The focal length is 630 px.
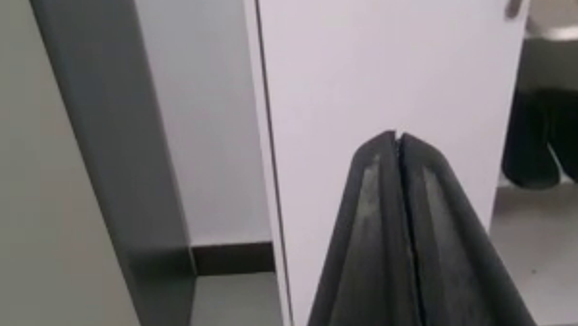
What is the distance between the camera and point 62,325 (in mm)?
820

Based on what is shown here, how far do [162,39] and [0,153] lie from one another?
0.976ft

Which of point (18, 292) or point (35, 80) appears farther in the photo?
point (18, 292)

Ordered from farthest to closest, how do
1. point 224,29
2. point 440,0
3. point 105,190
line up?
1. point 224,29
2. point 105,190
3. point 440,0

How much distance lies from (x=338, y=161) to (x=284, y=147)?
59 millimetres

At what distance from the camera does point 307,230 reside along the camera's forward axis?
723 mm

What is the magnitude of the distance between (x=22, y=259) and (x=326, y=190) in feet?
1.190

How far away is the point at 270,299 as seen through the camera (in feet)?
3.514

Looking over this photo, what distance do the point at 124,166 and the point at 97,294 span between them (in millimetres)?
163

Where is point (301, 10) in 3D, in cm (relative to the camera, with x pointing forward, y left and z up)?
(56.0, -1.3, 13.4)

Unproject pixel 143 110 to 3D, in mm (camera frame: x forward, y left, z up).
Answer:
(866, 192, 69)

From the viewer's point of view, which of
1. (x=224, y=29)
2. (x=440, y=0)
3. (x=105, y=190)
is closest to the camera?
(x=440, y=0)

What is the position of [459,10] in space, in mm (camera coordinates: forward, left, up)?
(556, -155, 137)

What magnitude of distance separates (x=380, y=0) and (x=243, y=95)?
0.404 metres

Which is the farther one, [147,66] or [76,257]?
[147,66]

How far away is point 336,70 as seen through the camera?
0.596m

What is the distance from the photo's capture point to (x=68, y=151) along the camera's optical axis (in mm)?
658

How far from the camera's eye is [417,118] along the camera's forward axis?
624mm

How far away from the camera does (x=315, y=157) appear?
2.159ft

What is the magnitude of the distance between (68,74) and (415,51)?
1.075ft

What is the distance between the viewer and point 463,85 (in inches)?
23.74

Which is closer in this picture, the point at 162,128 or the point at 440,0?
the point at 440,0

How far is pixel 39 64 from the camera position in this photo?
23.60 inches
